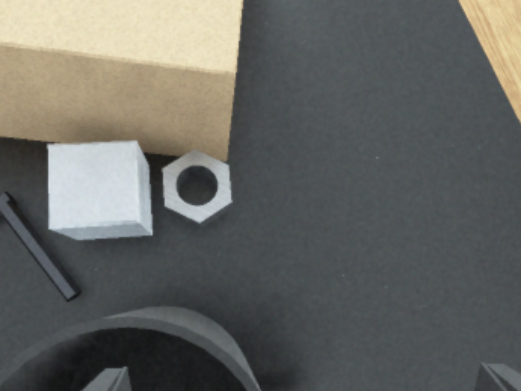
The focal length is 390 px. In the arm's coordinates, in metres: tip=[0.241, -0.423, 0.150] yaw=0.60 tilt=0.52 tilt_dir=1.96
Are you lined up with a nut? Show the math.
Nut: pixel (192, 169)
Spot straight below the gripper: (257, 334)
Error right in the picture ≈ -0.033 m
Error up in the picture ≈ 0.083 m
Picture right, in the arm's axes = (cos(yaw), sin(yaw)) = (cos(0.60), sin(0.60)) = (0.825, 0.565)
Picture up, in the arm's axes = (-sin(yaw), cos(yaw)) = (-0.565, 0.825)
Move = error right × picture right + error up × picture up = -0.033 × (0.825, 0.565) + 0.083 × (-0.565, 0.825) = (-0.074, 0.050) m
New position = tip + move = (0.241, -0.423) + (-0.074, 0.050) = (0.167, -0.373) m
Length of the move = √((-0.074)² + 0.050²) = 0.089 m
Lined up (within 0.02 m)? 0.089 ≥ 0.02, so no
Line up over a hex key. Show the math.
Hex key: pixel (27, 239)
Spot straight below the gripper: (257, 334)
Error right in the picture ≈ -0.111 m
Error up in the picture ≈ 0.048 m
Picture right, in the arm's axes = (cos(yaw), sin(yaw)) = (cos(0.60), sin(0.60)) = (0.825, 0.565)
Picture up, in the arm's axes = (-sin(yaw), cos(yaw)) = (-0.565, 0.825)
Move = error right × picture right + error up × picture up = -0.111 × (0.825, 0.565) + 0.048 × (-0.565, 0.825) = (-0.119, -0.023) m
New position = tip + move = (0.241, -0.423) + (-0.119, -0.023) = (0.122, -0.446) m
Length of the move = √((-0.119)² + (-0.023)²) = 0.121 m
Lined up to begin with (within 0.02 m)? 0.121 ≥ 0.02, so no
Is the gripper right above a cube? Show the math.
Cube: pixel (98, 190)
Spot straight below the gripper: (257, 334)
Error right in the picture ≈ -0.071 m
Error up in the picture ≈ 0.065 m
Picture right, in the arm's axes = (cos(yaw), sin(yaw)) = (cos(0.60), sin(0.60)) = (0.825, 0.565)
Picture up, in the arm's axes = (-sin(yaw), cos(yaw)) = (-0.565, 0.825)
Move = error right × picture right + error up × picture up = -0.071 × (0.825, 0.565) + 0.065 × (-0.565, 0.825) = (-0.095, 0.014) m
New position = tip + move = (0.241, -0.423) + (-0.095, 0.014) = (0.146, -0.409) m
Length of the move = √((-0.095)² + 0.014²) = 0.096 m
Lined up (within 0.02 m)? 0.096 ≥ 0.02, so no
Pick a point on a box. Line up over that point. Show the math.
Box: pixel (14, 5)
Spot straight below the gripper: (257, 334)
Error right in the picture ≈ -0.084 m
Error up in the picture ≈ 0.112 m
Picture right, in the arm's axes = (cos(yaw), sin(yaw)) = (cos(0.60), sin(0.60)) = (0.825, 0.565)
Picture up, in the arm's axes = (-sin(yaw), cos(yaw)) = (-0.565, 0.825)
Move = error right × picture right + error up × picture up = -0.084 × (0.825, 0.565) + 0.112 × (-0.565, 0.825) = (-0.133, 0.045) m
New position = tip + move = (0.241, -0.423) + (-0.133, 0.045) = (0.108, -0.378) m
Length of the move = √((-0.133)² + 0.045²) = 0.140 m
Lined up to begin with (within 0.02 m)? 0.140 ≥ 0.02, so no
